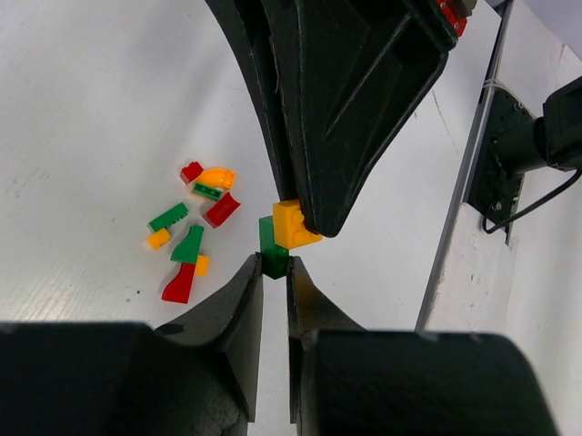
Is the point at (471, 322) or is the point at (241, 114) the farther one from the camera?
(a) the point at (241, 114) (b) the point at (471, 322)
b
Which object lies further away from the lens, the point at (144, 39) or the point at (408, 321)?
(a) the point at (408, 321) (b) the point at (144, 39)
a
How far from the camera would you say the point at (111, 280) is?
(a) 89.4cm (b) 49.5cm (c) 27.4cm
c
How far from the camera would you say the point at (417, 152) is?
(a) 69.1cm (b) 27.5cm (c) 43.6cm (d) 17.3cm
c
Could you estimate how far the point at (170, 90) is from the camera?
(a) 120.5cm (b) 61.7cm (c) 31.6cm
c
